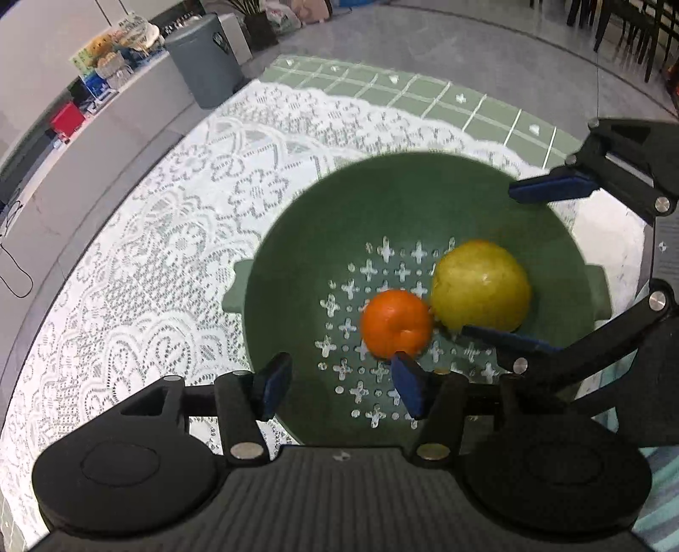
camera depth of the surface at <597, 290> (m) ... 0.135
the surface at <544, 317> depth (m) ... 0.177
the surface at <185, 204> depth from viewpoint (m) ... 0.335
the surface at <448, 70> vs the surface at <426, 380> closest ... surface at <426, 380>
